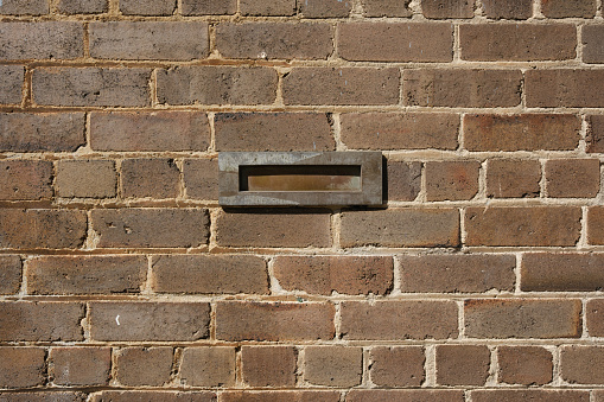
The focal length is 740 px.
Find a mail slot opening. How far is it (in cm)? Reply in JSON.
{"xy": [299, 178], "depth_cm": 140.9}
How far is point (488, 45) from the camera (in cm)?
142.1
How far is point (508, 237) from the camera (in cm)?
141.9
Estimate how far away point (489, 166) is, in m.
1.421
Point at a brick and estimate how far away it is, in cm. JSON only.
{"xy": [148, 320], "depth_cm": 142.1}
